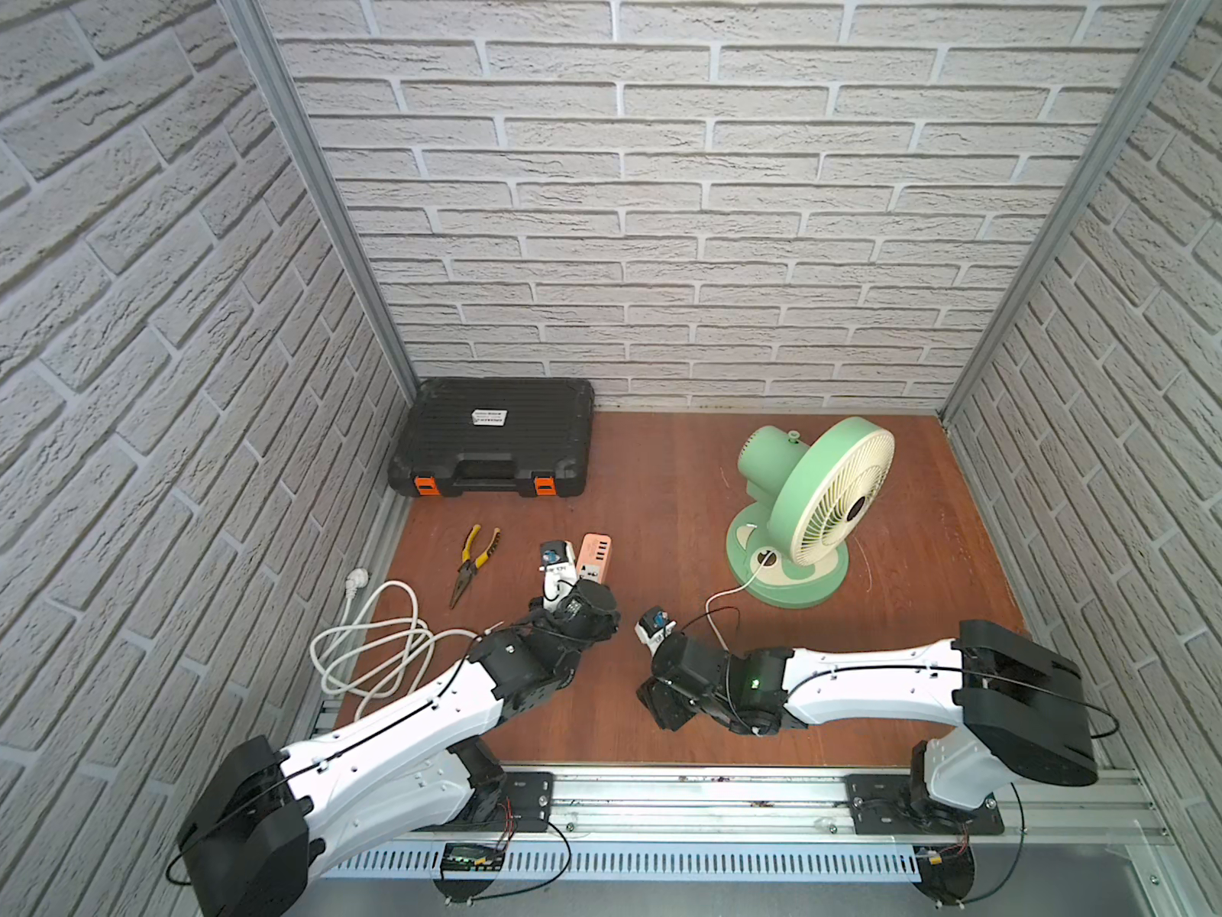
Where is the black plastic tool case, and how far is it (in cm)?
(528, 434), 110.3 cm
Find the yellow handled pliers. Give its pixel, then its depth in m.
(468, 566), 0.977 m
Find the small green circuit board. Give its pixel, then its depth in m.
(456, 857), 0.734 m
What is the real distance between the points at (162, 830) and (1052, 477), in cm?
133.2
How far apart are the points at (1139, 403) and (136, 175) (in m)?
1.241
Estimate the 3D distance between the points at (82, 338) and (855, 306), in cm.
108.9
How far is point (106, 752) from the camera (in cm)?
55.6
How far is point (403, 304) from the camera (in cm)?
105.9
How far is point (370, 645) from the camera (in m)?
0.875
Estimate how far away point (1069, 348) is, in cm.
90.8
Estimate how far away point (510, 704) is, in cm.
56.3
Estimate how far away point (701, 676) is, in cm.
61.0
